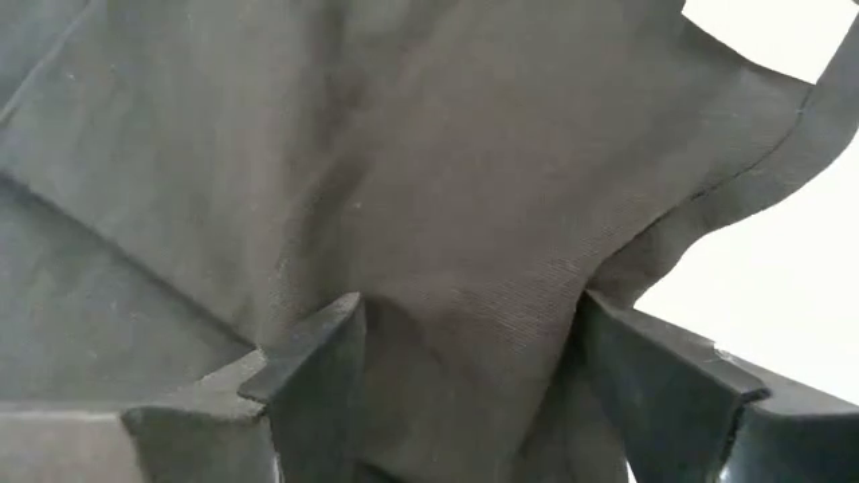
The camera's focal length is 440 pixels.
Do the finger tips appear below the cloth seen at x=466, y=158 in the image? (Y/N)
Y.
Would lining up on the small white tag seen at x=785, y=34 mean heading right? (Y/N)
Y.
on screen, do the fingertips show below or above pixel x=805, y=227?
In the photo, the fingertips are below pixel x=805, y=227.
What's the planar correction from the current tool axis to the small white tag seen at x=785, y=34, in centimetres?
Shift 9.5 centimetres to the right and 7.1 centimetres up.
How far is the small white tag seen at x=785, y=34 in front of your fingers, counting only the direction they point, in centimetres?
4.6 centimetres.
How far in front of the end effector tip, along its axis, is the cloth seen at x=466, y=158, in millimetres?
About 32 millimetres along the axis.
